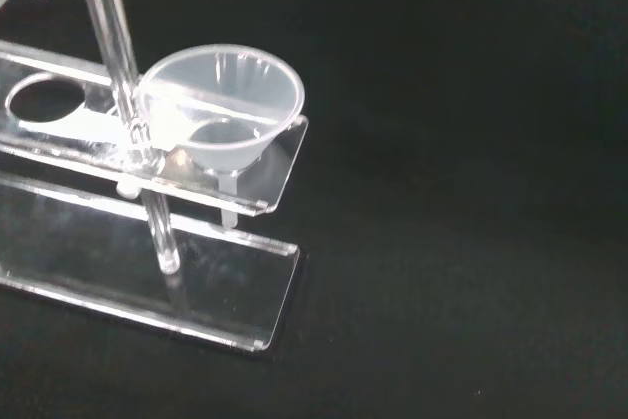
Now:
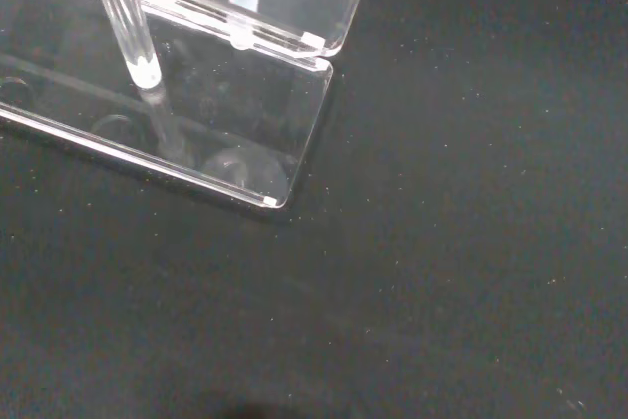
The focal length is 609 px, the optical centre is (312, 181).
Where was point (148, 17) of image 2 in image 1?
[173, 229]
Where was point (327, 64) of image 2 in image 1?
[295, 248]
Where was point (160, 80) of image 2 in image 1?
[179, 266]
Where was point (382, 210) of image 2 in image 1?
[343, 346]
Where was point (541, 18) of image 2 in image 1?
[444, 207]
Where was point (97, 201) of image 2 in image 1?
[132, 356]
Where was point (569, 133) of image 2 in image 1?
[475, 282]
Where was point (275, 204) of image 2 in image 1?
[262, 345]
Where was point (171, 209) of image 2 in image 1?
[186, 357]
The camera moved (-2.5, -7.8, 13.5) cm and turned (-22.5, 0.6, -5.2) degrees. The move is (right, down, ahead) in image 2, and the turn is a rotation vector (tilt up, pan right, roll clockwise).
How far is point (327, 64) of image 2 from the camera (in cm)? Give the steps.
Same point in image 1: (295, 248)
Lens distortion: small
With the camera's turn undone = (295, 248) rotated by (22.5, -0.6, 5.2) degrees = (293, 2)
Shift in y = 2 - 64 = -62 px
Pixels from centre = 2 - 181 = -179 px
Depth = (focal length * move down - pixels from centre * move ahead) / shift = (609 * (-7.8) - (-179) * 13.5) / (-62) = (-4750.2 - (-2416.5)) / (-62) = -2333.7 / (-62) = 37.6 cm
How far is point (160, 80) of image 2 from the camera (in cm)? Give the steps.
Same point in image 1: (179, 266)
Lens distortion: small
With the camera's turn undone = (179, 266) rotated by (22.5, -0.6, 5.2) degrees = (172, 10)
Shift in y = 10 - 80 = -70 px
Pixels from centre = 10 - 181 = -171 px
Depth = (focal length * move down - pixels from centre * move ahead) / shift = (609 * (-7.8) - (-171) * 13.5) / (-70) = (-4750.2 - (-2308.5)) / (-70) = -2441.7 / (-70) = 34.9 cm
